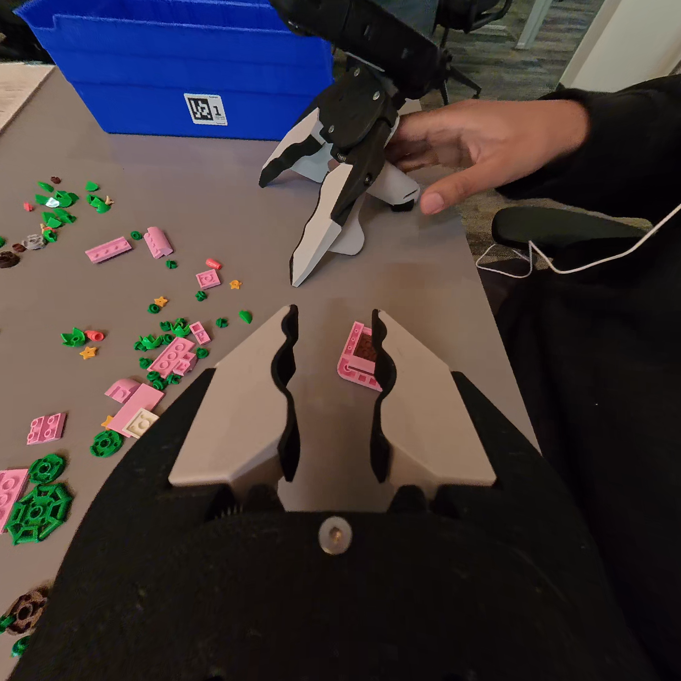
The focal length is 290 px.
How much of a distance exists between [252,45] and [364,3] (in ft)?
0.624

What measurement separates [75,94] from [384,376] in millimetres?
602

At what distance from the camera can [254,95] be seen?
0.322 metres

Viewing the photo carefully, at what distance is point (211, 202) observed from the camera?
11.90 inches

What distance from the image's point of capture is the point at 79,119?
367 mm

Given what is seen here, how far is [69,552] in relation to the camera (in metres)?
0.053

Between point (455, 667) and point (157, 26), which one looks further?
point (157, 26)

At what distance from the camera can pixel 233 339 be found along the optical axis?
22.2cm

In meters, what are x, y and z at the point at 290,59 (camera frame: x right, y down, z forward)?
(-0.051, -0.289, 0.294)

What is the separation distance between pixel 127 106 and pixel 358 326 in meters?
0.379

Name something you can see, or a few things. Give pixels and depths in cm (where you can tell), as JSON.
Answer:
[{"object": "blue bin", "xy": [184, 73], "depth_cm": 30.2}, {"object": "grey table", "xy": [228, 184], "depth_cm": 31.9}, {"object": "white cable", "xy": [568, 272]}]

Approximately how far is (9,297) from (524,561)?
35.4cm

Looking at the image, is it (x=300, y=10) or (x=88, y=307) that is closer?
(x=300, y=10)

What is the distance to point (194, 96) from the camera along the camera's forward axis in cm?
32.2

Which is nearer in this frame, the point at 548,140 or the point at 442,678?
the point at 442,678

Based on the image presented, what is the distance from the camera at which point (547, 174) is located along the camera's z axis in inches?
9.36

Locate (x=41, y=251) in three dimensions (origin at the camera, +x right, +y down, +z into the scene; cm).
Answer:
(-26.7, -7.9, 25.5)

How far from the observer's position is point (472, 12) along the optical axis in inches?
59.81
